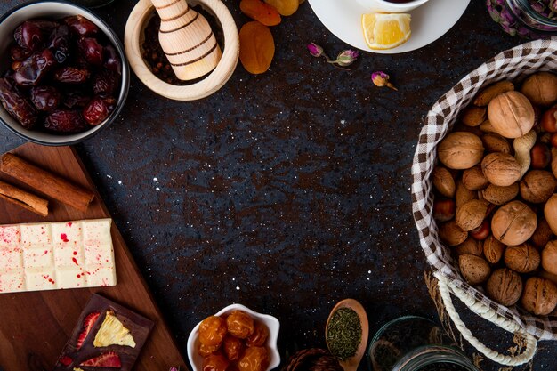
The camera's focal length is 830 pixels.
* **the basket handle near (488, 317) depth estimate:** 28 inches
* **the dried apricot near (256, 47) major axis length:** 2 inches
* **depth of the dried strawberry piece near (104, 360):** 31 inches
